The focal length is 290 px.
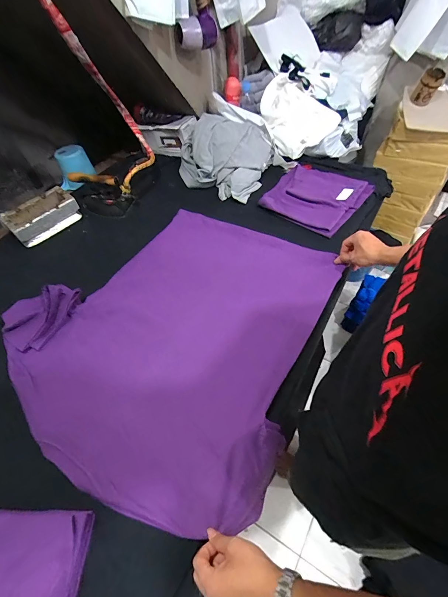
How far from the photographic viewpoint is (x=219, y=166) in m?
1.002

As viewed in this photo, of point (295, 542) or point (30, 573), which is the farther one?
point (295, 542)

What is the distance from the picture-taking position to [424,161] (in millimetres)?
1275

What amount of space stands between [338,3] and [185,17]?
771mm

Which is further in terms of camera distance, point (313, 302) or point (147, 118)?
point (147, 118)

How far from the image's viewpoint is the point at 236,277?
0.776 meters

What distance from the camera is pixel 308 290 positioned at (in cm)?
73.6

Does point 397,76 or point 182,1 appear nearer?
point 182,1

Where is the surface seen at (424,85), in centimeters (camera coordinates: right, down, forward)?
(79.5, -84.7, 113.9)

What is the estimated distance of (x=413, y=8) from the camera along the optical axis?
1.061 m

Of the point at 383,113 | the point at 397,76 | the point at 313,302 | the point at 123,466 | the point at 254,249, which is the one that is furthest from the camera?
the point at 383,113

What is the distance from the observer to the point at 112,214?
98.6 centimetres

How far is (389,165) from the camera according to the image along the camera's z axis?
1.335 m

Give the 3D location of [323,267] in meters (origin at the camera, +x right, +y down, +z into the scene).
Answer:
(0.263, -0.082, 0.755)

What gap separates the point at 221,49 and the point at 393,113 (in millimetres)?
927

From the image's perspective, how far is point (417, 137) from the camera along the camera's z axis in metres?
1.228

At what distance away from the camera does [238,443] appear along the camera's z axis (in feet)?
1.736

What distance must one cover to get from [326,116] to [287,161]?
190 millimetres

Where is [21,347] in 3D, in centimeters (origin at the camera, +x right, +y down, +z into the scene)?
(-46.9, 11.3, 66.5)

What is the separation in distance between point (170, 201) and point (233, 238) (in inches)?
14.02

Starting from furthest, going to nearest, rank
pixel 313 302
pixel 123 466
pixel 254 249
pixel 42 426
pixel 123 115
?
pixel 123 115 > pixel 254 249 > pixel 313 302 > pixel 42 426 > pixel 123 466

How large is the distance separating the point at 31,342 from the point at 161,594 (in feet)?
1.813

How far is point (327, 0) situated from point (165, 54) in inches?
31.42
